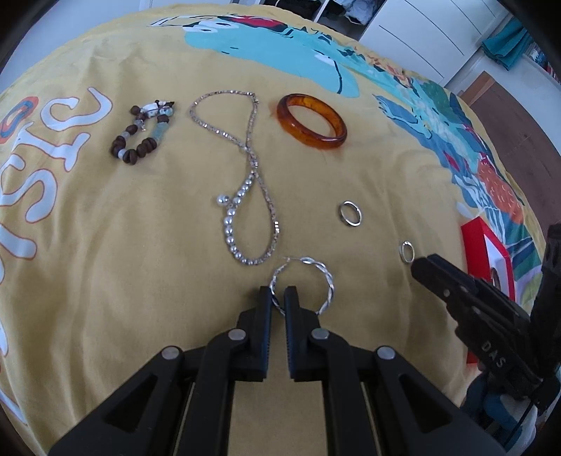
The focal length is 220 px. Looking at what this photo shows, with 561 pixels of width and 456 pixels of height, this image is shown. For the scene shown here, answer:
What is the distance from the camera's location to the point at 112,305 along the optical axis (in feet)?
0.266

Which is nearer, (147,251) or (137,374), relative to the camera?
(137,374)

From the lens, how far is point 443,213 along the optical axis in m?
0.219

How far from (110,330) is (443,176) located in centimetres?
42.7

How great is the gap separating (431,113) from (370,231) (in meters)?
0.648

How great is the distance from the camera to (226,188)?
0.433 ft

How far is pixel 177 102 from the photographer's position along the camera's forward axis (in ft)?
0.490

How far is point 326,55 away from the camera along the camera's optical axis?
339 millimetres

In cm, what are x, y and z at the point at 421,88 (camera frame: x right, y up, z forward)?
(64.8, 66.3, 62.9)

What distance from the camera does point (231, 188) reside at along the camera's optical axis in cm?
13.3

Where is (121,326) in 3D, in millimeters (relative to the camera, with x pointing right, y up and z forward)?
(-77, -44, 79)

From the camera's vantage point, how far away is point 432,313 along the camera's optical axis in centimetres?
15.2

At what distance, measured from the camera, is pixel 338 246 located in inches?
5.65

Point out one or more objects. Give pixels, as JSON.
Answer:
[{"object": "silver necklace", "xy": [245, 196]}, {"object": "amber bangle", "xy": [311, 121]}, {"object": "beaded bracelet", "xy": [140, 135]}, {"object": "twisted silver hoop", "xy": [324, 277]}]

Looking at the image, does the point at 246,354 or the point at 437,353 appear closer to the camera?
the point at 246,354

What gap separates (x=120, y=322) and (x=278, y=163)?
145 mm

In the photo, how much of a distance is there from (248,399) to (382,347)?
7.1 centimetres

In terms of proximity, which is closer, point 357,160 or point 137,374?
point 137,374
